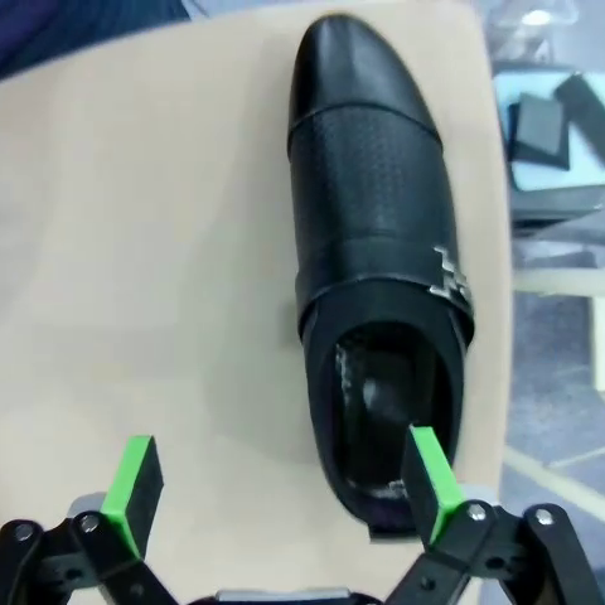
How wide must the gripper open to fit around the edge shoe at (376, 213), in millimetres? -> 74
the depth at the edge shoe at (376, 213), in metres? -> 0.191
